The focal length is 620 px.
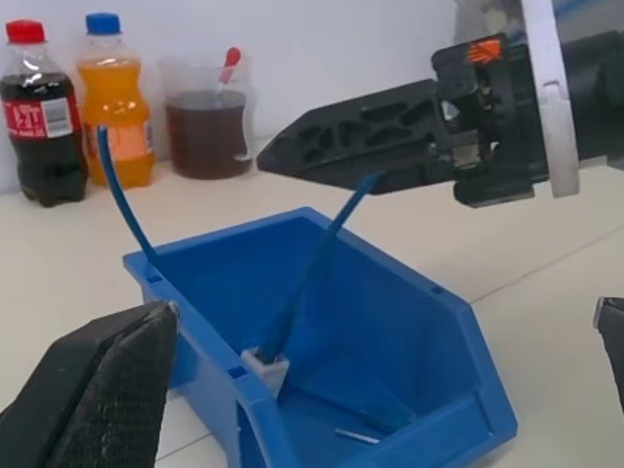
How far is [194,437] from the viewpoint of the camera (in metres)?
0.325

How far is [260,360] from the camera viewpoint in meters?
0.331

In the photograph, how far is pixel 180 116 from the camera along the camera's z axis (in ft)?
2.255

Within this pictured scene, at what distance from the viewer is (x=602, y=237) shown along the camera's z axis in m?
0.569

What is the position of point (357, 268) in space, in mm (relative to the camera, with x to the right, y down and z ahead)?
(26, 20, 355)

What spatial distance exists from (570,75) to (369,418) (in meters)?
0.210

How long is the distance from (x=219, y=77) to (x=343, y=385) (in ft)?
1.445

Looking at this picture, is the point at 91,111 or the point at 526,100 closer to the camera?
the point at 526,100

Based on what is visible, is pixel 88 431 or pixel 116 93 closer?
pixel 88 431

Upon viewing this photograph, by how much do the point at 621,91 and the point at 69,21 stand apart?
59.2 cm

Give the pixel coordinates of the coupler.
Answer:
(263, 371)

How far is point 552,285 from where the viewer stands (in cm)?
48.6

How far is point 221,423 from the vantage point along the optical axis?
29.5 cm

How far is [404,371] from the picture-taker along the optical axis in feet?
1.108

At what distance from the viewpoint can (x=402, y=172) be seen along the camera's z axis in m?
0.223

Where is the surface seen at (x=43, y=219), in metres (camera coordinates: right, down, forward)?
(-0.254, -0.013, 0.594)

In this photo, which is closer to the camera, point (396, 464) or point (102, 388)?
point (102, 388)

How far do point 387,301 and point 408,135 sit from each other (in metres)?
0.147
